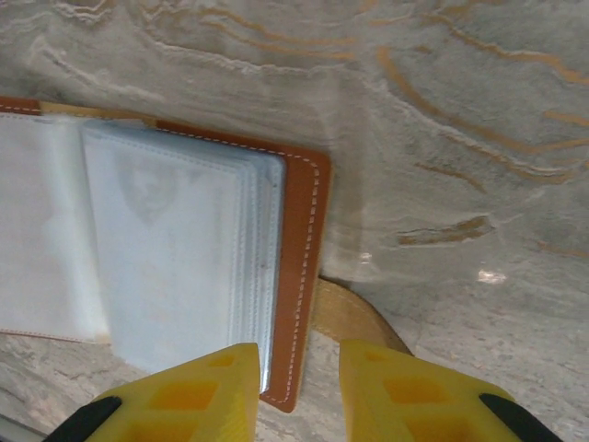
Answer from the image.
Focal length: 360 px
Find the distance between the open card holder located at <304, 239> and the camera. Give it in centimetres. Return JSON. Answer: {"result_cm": 10.8}
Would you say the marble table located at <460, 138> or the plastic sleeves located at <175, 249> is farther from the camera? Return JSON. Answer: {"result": "plastic sleeves"}
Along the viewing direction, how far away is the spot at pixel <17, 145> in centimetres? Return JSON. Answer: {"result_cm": 12.2}
